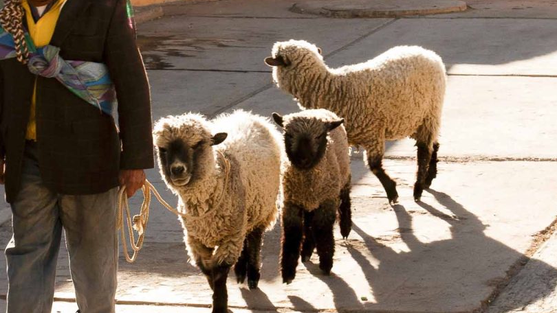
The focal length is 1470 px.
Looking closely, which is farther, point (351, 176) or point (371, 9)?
point (371, 9)

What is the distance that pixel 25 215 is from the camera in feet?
18.5

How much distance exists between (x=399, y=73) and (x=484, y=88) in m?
3.68

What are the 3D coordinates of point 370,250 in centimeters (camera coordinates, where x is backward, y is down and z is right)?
(-742, 48, 46)

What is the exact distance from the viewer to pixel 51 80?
551 centimetres

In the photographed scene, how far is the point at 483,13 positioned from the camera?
16443 mm

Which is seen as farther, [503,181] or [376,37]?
[376,37]

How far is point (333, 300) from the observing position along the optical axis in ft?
21.7

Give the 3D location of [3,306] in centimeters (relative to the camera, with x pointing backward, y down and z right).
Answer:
(-656, 67, -123)

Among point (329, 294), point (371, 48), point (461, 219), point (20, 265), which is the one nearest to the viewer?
point (20, 265)

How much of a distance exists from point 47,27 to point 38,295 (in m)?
1.03

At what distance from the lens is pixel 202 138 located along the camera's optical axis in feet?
19.6

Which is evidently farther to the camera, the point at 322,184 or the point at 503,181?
the point at 503,181

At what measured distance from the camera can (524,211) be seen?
26.2 feet

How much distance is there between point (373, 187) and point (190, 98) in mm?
3091

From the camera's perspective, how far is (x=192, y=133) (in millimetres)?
5945

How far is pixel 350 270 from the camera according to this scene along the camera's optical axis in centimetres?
710

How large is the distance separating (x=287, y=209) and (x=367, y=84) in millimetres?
1333

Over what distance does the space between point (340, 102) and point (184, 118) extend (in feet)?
6.59

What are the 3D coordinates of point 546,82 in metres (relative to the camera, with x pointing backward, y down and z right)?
(-11.80, -0.59, 2.13)

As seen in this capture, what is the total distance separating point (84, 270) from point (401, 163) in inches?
151

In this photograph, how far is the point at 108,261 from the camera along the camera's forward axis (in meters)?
5.78

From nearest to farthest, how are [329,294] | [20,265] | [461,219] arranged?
1. [20,265]
2. [329,294]
3. [461,219]
